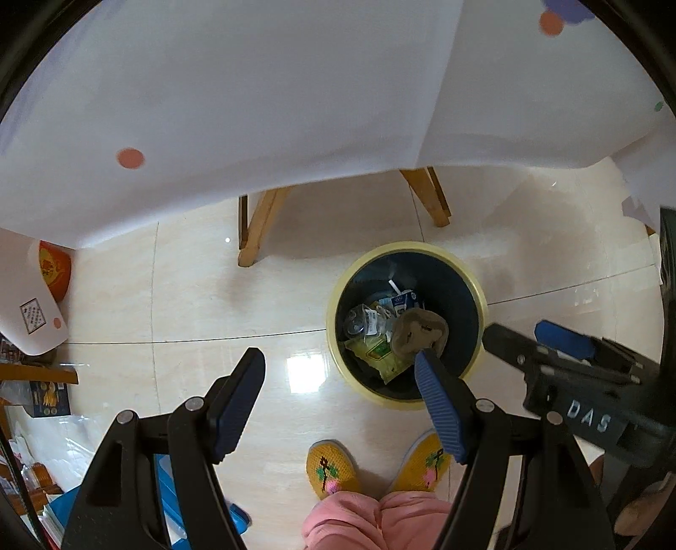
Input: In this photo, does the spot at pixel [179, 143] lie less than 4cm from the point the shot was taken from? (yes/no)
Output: no
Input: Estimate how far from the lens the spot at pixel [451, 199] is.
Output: Its depth is about 60.7cm.
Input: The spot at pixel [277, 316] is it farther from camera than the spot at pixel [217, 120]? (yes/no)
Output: yes
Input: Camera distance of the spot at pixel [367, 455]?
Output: I'd say 50.5cm.
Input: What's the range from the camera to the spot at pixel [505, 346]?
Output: 10.6cm or so.
